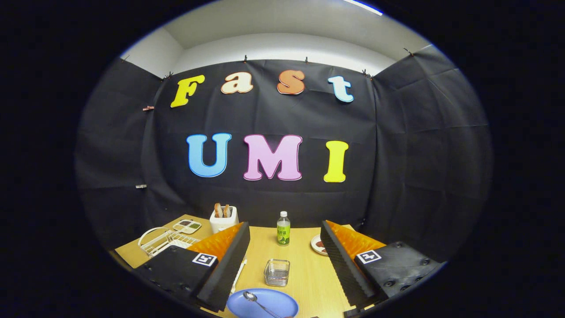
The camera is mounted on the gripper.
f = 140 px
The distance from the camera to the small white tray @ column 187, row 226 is 60.3 cm.
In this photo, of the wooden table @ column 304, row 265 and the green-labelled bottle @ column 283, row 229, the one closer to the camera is the wooden table.
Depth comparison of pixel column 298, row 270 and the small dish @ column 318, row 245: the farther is the small dish @ column 318, row 245.
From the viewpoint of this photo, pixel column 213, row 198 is 82.3 cm away.
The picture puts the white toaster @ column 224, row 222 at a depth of 53.0 cm.
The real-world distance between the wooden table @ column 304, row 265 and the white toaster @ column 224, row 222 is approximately 38.8 cm.
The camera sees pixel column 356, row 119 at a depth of 89.1 cm.
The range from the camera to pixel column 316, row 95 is 86.2 cm.
